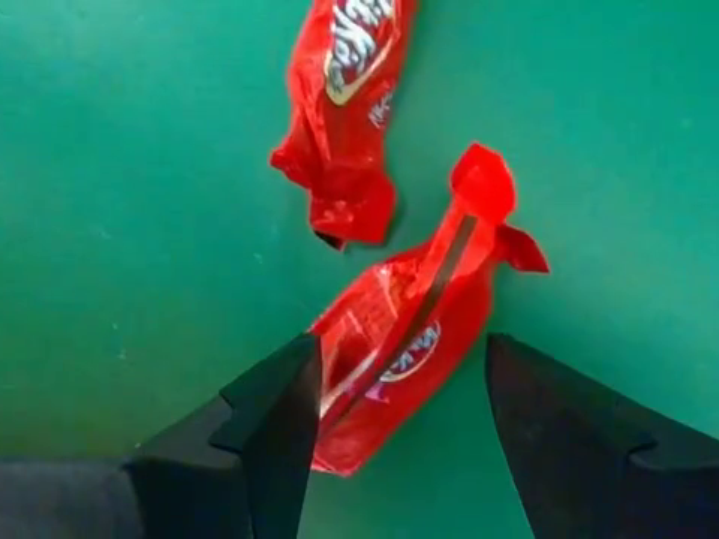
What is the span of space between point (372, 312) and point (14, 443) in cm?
11.6

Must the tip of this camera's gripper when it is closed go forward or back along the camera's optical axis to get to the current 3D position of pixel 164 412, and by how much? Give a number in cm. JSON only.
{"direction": "forward", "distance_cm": 2.5}

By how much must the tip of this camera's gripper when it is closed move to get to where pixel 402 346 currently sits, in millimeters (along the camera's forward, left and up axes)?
(-3, 2, 3)

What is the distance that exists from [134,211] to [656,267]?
0.138 metres

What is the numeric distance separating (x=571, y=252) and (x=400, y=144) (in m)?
0.051

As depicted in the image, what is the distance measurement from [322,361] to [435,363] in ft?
0.085

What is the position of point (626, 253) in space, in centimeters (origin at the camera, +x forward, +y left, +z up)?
(11.7, -6.5, 0.4)

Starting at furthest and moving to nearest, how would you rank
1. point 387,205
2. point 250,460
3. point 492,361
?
1. point 387,205
2. point 492,361
3. point 250,460

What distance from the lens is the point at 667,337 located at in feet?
0.380

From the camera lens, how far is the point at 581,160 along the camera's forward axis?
119 millimetres

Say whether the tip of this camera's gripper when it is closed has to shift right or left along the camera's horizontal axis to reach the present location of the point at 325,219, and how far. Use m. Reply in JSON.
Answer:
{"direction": "left", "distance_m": 0.019}

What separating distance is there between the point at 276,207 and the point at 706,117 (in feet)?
0.355

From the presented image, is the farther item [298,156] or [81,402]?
[81,402]

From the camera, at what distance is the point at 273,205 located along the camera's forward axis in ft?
0.429

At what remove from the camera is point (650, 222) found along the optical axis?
117 millimetres

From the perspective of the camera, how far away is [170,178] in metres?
0.135

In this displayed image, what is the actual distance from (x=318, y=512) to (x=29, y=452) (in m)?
0.086

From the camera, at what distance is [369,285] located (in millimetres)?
112

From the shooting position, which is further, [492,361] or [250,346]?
[250,346]

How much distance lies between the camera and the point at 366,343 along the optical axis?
109 mm

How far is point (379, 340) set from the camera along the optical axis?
0.351ft

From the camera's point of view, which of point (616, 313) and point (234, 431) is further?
point (616, 313)

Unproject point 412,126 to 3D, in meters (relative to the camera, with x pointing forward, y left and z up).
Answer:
(0.125, -0.014, 0.037)

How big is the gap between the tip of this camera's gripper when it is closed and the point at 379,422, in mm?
18

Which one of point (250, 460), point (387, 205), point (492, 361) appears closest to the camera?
point (250, 460)

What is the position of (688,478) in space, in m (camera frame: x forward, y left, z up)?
(0.047, -0.033, -0.021)

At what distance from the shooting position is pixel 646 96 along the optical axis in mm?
116
